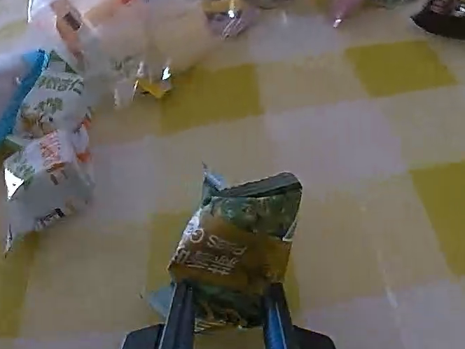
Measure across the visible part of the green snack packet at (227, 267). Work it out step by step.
True size ≈ 4.1 cm
Edge pixels: (215, 321), (246, 184)
Size in pixels = √((246 − 215)² + (321 − 184)²) = 140 px
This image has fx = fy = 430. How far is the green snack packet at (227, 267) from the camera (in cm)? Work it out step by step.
Distance from the camera = focal length × true size / size in pixels = 430 × 4.1 / 140 = 12.6 cm
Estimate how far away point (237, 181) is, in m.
0.191
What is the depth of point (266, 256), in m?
0.120
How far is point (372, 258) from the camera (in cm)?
15.1
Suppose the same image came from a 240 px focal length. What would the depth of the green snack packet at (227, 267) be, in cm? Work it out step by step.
Distance from the camera = focal length × true size / size in pixels = 240 × 4.1 / 140 = 7.0 cm
